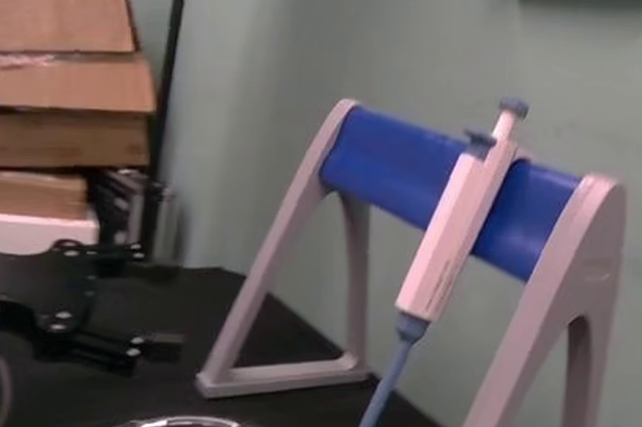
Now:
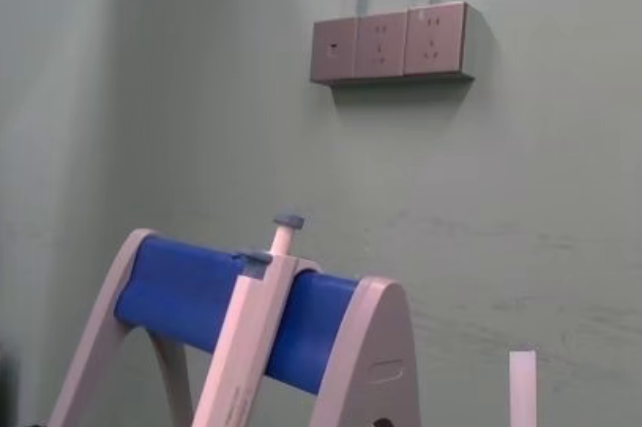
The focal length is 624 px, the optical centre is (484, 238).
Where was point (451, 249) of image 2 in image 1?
[621, 167]
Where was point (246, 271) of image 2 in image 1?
[469, 151]
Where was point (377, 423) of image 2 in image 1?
[574, 320]
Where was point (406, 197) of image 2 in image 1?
[580, 107]
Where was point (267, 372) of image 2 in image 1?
[473, 252]
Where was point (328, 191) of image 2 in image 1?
[500, 91]
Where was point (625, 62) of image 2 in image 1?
out of view
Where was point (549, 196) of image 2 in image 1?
out of view
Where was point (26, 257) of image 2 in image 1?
[205, 118]
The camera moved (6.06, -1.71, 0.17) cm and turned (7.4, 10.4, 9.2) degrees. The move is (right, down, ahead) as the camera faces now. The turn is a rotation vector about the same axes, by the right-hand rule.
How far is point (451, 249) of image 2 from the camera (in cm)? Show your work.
In image 1: (621, 167)
Lens distortion: small
Corrected for the turn = (621, 167) rotated by (-7.4, -10.4, -9.2) degrees = (499, 237)
Shift in x = 499 - 451 = 48 px
Pixels from centre = 499 - 484 = 15 px
Depth = (focal length × move right - pixels from centre × move ahead) / shift = (624 × 6.06 - 15 × 0.17) / 48 = (3781.44 - 2.55) / 48 = 3778.89 / 48 = 78.7 cm
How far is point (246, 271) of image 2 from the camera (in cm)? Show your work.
In image 1: (469, 151)
Lens distortion: small
Corrected for the turn = (469, 151) rotated by (-7.4, -10.4, -9.2) degrees = (347, 244)
Shift in x = 347 - 246 = 101 px
Pixels from centre = 347 - 484 = -137 px
Depth = (focal length × move right - pixels from centre × move ahead) / shift = (624 × 6.06 - (-137) × 0.17) / 101 = (3781.44 - (-23.29)) / 101 = 3804.73 / 101 = 37.7 cm
